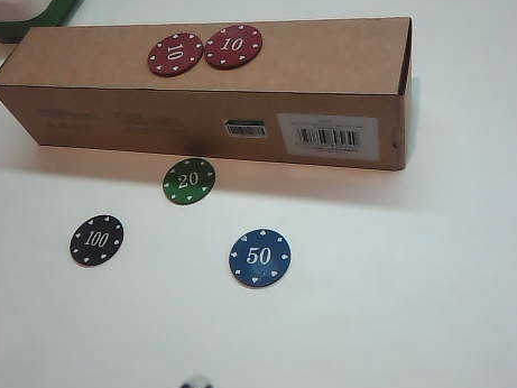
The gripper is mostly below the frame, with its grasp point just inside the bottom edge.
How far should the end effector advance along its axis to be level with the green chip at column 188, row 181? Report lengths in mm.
247 millimetres more.
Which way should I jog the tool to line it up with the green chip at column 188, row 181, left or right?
It's left for the green chip at column 188, row 181.
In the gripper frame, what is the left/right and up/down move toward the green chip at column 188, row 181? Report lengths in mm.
It's 35 millimetres to the left and 102 millimetres down in the gripper's frame.
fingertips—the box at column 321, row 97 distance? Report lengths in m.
The box at column 321, row 97 is 0.219 metres away.
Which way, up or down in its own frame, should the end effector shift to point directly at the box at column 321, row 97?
In the gripper's frame, pointing straight at the box at column 321, row 97 requires the gripper to move down.
